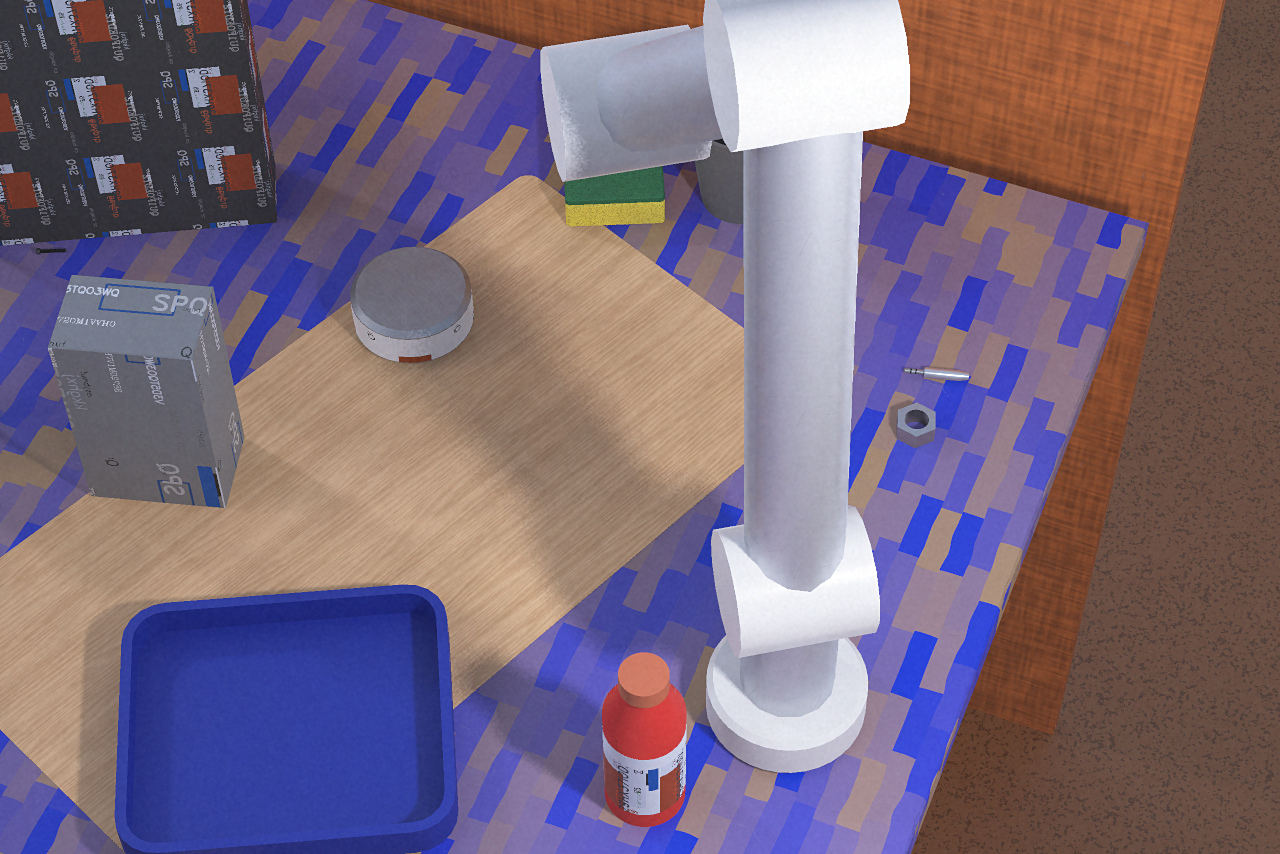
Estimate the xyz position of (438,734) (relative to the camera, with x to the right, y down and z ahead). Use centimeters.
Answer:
(-12.7, 19.3, 163.9)

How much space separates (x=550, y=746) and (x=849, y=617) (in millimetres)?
233

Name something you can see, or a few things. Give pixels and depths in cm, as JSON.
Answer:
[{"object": "bottle", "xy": [644, 743], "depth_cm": 152.5}, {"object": "can", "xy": [412, 304], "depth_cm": 181.3}]

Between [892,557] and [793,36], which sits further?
[892,557]

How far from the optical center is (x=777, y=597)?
1.502 meters

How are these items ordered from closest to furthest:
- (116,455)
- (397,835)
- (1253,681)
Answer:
(397,835)
(116,455)
(1253,681)

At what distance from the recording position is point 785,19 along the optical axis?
1.224 m

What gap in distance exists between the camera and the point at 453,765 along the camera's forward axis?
159.9 centimetres

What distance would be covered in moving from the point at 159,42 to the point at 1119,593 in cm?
130.6

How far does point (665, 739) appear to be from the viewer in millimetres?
1527

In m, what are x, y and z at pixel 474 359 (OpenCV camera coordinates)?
(-0.116, -0.047, 1.827)

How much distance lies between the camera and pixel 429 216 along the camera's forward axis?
6.268 ft

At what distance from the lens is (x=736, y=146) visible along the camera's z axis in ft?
4.096

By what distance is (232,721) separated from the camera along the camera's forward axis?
1.645m

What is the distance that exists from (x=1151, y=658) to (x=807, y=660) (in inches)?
45.43

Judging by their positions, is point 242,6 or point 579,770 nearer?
point 579,770

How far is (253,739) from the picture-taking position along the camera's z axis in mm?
1637

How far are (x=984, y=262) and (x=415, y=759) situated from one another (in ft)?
1.860
